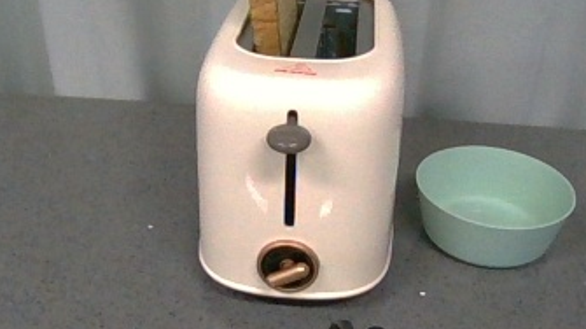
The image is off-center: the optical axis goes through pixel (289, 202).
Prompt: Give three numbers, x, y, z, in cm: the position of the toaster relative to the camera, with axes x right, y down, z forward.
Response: (0.5, -1.9, 40.4)

